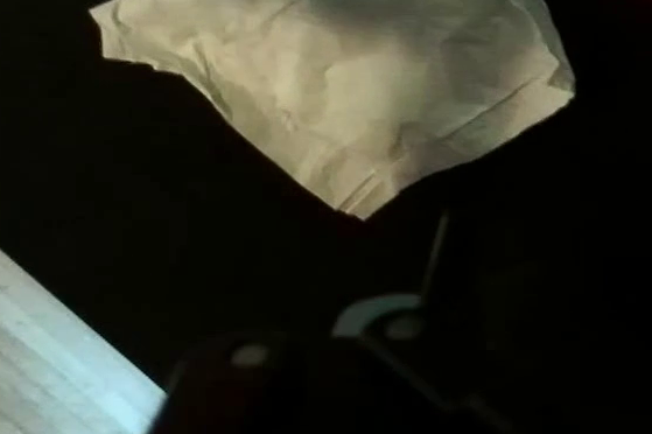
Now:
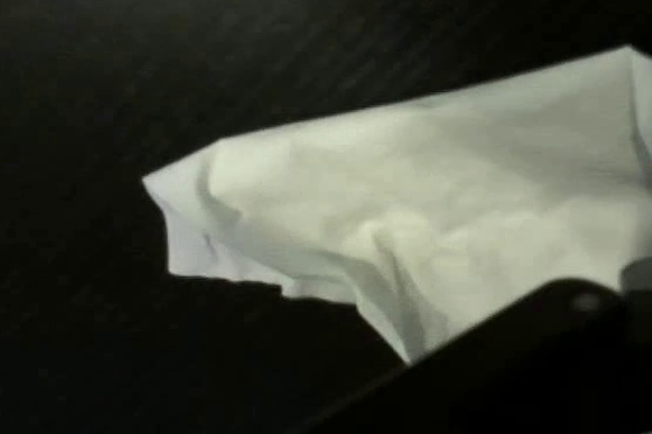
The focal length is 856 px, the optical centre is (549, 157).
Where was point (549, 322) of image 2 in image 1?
on the gripper
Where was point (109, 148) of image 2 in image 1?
out of view
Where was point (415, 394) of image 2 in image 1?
on the gripper
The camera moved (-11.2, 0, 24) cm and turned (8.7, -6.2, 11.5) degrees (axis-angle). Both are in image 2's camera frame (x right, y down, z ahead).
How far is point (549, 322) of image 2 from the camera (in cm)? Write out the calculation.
Same point in image 1: it moves with the camera, so can't triangulate
Estimated depth ≈ 11.5 cm
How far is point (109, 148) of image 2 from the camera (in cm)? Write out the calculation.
Same point in image 1: out of view, so can't triangulate
Estimated depth ≈ 18.7 cm
